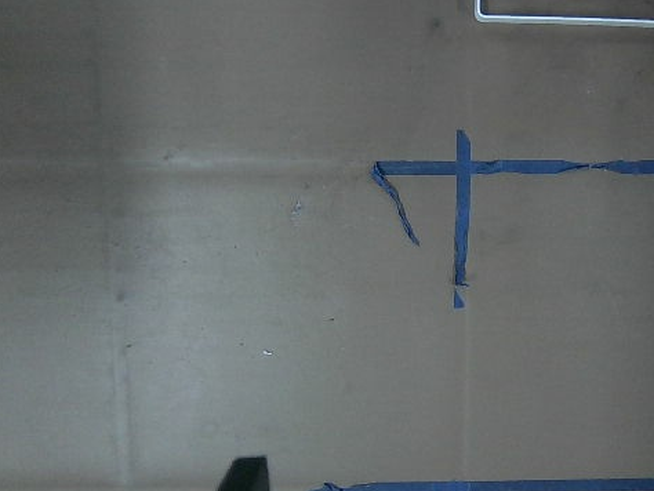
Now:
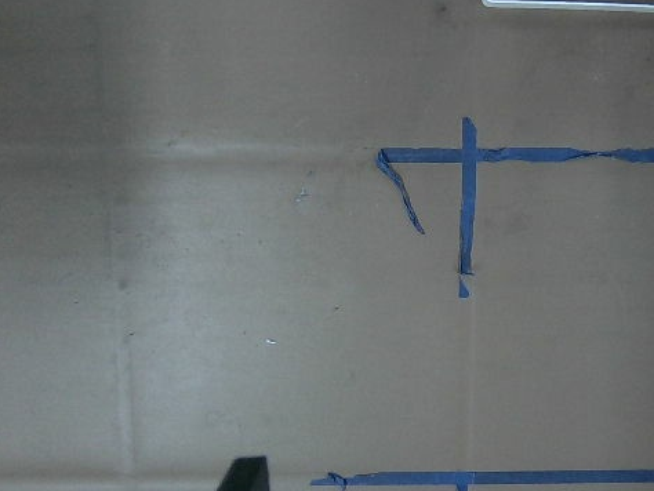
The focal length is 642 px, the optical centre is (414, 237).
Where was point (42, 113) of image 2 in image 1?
[40, 127]
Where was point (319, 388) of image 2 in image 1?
[315, 398]
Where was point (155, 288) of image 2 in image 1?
[152, 300]
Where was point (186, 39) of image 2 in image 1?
[184, 54]
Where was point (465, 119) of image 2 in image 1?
[459, 132]
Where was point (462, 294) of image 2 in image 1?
[457, 305]
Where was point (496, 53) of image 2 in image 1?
[489, 67]
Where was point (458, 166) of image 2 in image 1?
[453, 178]
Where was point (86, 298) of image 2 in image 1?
[84, 310]
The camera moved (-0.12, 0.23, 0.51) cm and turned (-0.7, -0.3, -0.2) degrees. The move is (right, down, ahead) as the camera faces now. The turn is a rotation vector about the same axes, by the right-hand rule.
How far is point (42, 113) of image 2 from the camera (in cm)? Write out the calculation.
Match in image 1: (40, 127)
Lens distortion: small
Without the rotation = (40, 127) rotated by (0.7, 0.3, 0.2) degrees = (44, 118)
Parallax in y = 118 - 113 = 5 px, too small to triangulate
Estimated depth ≈ 44.0 cm
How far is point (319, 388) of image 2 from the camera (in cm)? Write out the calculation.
Match in image 1: (315, 398)
Lens distortion: small
Without the rotation = (315, 398) rotated by (0.7, 0.3, 0.2) degrees = (318, 389)
Parallax in x = 318 - 319 = -1 px, too small to triangulate
Estimated depth ≈ 47.1 cm
